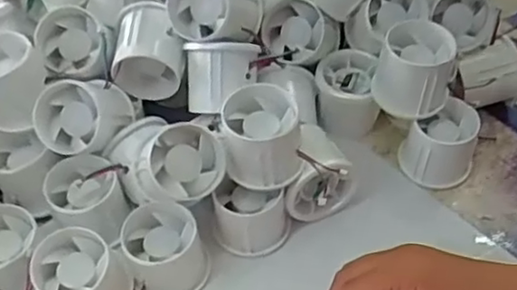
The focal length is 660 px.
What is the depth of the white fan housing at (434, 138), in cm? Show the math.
Edge pixels: (450, 97), (450, 188)
Real span ≈ 7.0 cm
Span in pixels = 188 - 97 = 91 px
Depth = focal length * real span / span in pixels = 660 * 7.0 / 91 = 50.8 cm
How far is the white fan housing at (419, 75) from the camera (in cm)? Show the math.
Edge pixels: (413, 19), (413, 120)
Real span ≈ 7.4 cm
Span in pixels = 120 - 19 = 101 px
Depth = focal length * real span / span in pixels = 660 * 7.4 / 101 = 48.4 cm
